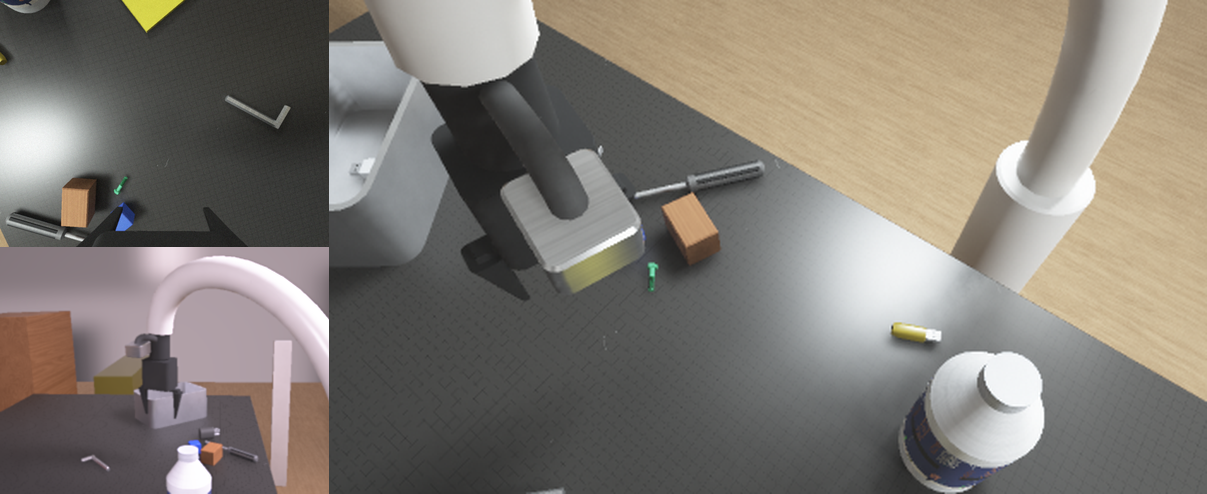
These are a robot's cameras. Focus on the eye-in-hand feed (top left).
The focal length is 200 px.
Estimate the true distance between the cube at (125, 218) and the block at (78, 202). around 0.062 m
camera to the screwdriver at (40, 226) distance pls around 0.258 m
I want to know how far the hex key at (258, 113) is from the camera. around 0.257 m
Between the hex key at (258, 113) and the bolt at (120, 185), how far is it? around 0.204 m
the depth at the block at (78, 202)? around 0.237 m
